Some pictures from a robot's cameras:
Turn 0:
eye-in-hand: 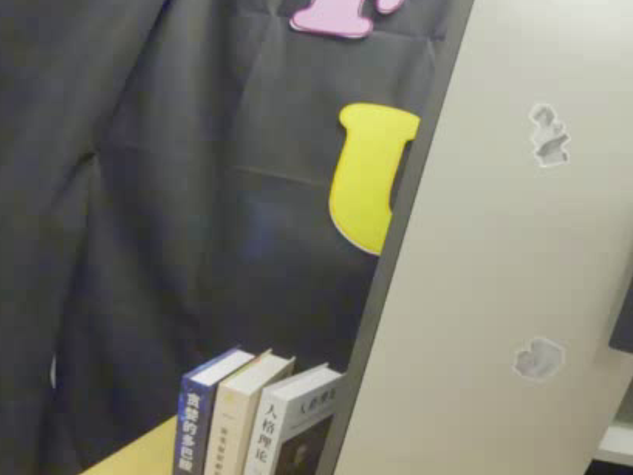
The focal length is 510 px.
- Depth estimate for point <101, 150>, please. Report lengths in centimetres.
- about 110.8 cm
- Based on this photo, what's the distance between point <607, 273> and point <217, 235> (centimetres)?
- about 85.3 cm
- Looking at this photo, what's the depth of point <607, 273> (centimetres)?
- about 42.9 cm
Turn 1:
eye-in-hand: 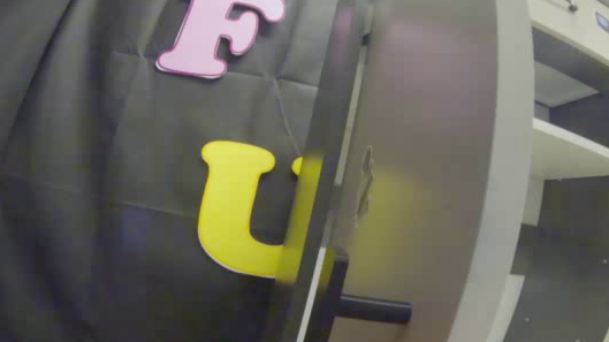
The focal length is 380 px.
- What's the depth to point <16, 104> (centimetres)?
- about 68.9 cm
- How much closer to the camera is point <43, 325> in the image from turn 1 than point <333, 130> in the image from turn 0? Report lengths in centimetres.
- 43.9 cm
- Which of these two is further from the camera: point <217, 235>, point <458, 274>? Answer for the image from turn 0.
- point <217, 235>
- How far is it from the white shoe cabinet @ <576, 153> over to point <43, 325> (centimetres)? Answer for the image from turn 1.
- about 119.7 cm
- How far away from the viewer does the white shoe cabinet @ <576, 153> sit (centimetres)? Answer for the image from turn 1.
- about 52.6 cm
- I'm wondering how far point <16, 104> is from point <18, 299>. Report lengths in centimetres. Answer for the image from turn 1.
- about 54.3 cm
